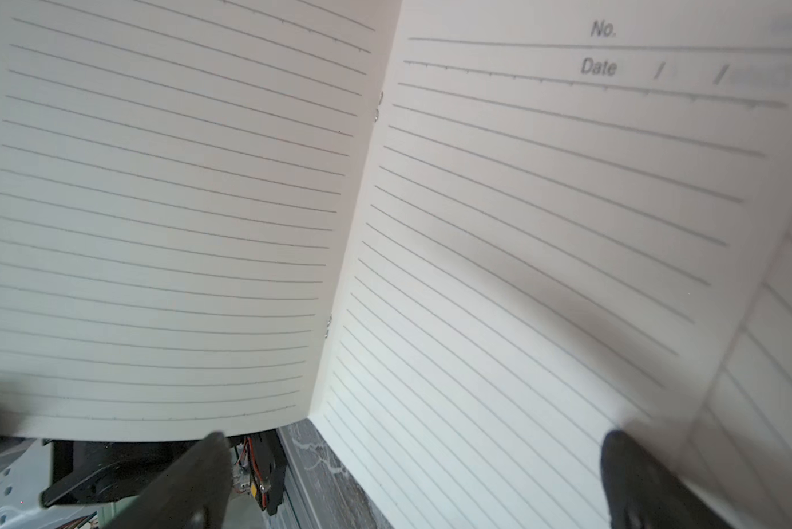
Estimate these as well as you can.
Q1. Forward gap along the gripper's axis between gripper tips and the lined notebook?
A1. About 57 mm.

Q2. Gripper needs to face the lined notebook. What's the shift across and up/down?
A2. 21 mm to the right / 35 mm up.

